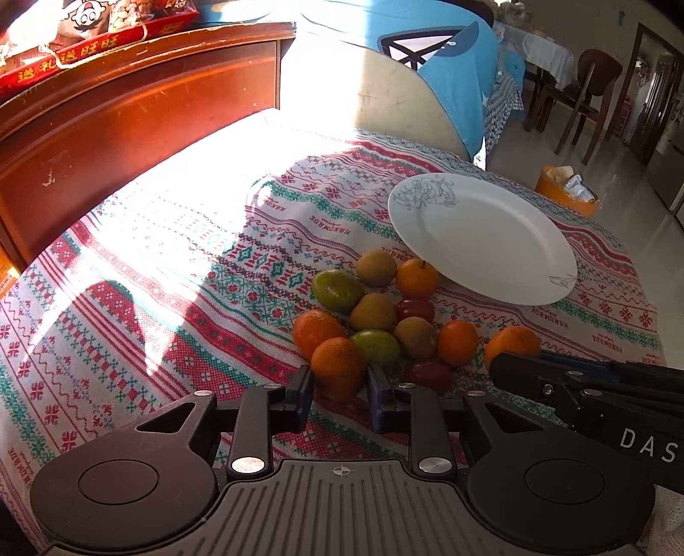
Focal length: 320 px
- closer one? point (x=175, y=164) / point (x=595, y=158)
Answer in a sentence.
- Of point (x=175, y=164) and point (x=595, y=158), the lower depth value goes to point (x=175, y=164).
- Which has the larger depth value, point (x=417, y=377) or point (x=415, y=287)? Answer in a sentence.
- Comparing how far point (x=417, y=377) and point (x=415, y=287) are from the camera, the farther is point (x=415, y=287).
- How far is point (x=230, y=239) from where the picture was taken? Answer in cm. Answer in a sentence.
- Point (x=230, y=239) has a depth from the camera of 25.4cm.
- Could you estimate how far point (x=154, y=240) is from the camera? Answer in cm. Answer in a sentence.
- The range from the camera to point (x=154, y=240) is 24.1cm.
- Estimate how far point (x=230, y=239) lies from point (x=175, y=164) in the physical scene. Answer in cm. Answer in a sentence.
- A straight line from point (x=175, y=164) to point (x=230, y=239) would be 15.5cm long.
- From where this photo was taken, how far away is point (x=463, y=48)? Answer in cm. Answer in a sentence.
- The camera is separated from point (x=463, y=48) by 29.0cm.
